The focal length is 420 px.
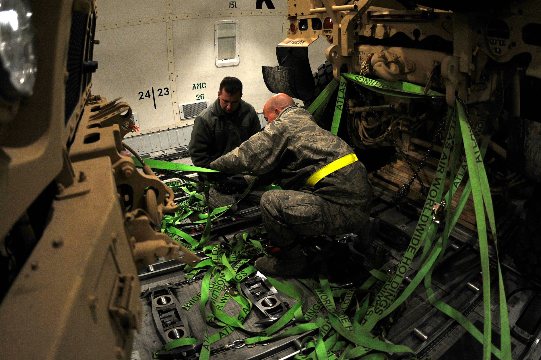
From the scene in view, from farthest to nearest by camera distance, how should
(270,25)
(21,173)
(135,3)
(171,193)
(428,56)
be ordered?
(270,25)
(135,3)
(428,56)
(171,193)
(21,173)

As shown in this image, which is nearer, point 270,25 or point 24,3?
point 24,3

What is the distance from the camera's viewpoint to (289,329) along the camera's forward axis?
9.91 ft

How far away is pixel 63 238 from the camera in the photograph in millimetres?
1154

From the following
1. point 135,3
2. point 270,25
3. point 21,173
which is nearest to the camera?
point 21,173

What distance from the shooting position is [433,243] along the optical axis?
156 inches

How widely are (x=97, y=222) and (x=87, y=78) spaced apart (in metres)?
1.60

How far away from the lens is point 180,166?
11.6ft

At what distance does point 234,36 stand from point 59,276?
6.30 m

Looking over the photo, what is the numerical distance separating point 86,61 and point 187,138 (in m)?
4.68

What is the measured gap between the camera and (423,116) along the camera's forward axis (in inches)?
156

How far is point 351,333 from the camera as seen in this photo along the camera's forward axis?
290cm

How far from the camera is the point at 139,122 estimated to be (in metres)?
6.38

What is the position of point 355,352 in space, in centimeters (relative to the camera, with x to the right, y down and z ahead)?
(57, 115, 277)

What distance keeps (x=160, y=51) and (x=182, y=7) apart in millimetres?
714

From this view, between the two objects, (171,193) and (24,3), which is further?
(171,193)

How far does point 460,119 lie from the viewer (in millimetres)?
3051

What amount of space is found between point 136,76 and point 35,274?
18.1 ft

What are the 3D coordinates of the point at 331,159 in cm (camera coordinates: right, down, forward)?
(52, -18, 354)

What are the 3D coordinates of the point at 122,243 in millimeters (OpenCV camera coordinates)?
(-505, 218, 1413)

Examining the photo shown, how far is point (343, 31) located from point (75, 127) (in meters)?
2.87

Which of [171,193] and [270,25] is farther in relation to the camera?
[270,25]

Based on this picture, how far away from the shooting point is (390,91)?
3719 mm
